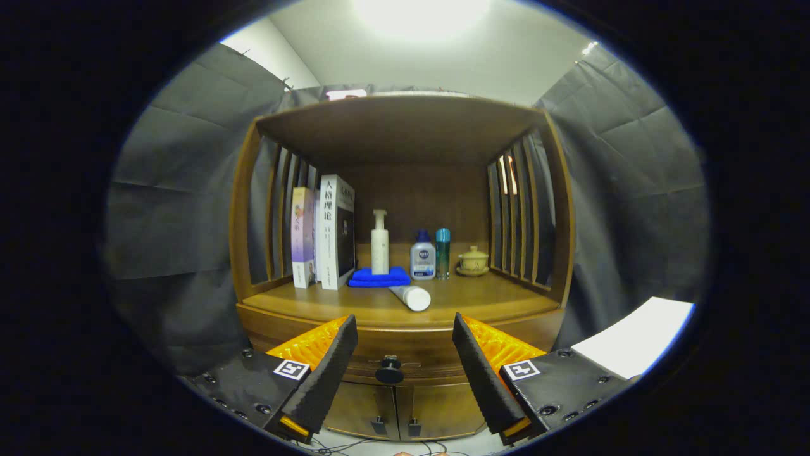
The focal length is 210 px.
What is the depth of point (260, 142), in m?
0.280
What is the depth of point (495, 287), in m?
0.398
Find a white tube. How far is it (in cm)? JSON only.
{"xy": [412, 293], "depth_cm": 29.2}
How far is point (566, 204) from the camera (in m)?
0.249
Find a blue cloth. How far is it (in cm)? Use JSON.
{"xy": [364, 279], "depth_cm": 43.0}
